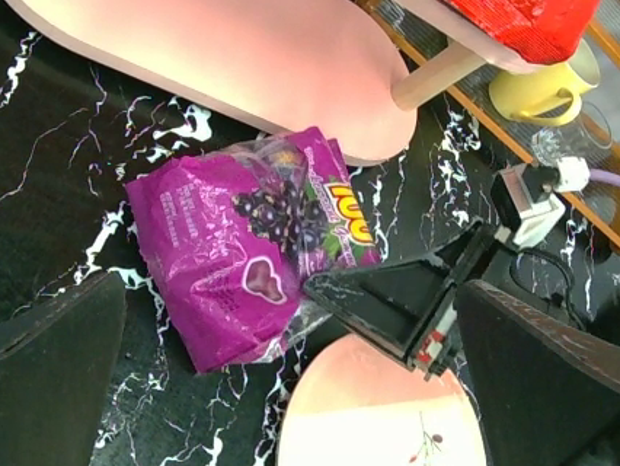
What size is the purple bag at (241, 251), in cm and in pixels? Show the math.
True size ~ 14.2 cm
Edges: (156, 283), (358, 208)
Size in pixels = sqrt((358 - 156)**2 + (283 - 208)**2) = 215 px
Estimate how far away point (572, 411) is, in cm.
9.1
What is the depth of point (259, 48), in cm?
46.5
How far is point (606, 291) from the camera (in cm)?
72.0
